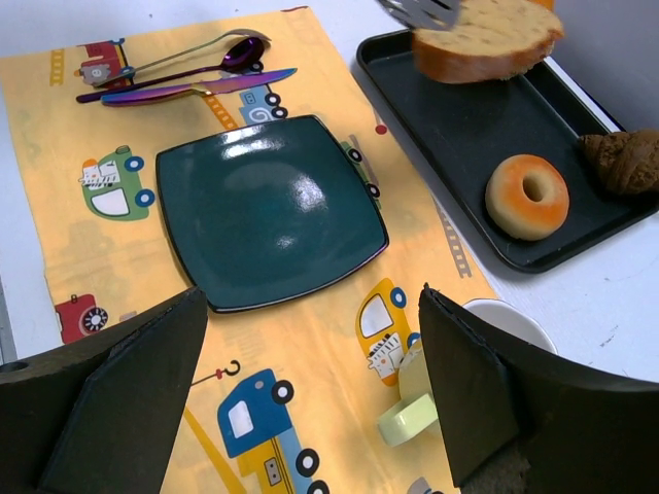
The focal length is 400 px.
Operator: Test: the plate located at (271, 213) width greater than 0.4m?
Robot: No
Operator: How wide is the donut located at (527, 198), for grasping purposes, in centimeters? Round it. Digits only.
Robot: 8
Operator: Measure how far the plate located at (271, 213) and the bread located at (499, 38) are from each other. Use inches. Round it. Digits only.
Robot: 9
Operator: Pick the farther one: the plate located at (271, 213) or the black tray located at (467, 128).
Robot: black tray
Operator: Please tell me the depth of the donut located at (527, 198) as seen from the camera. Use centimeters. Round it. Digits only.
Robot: 40
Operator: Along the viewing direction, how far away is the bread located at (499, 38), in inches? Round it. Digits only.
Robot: 11
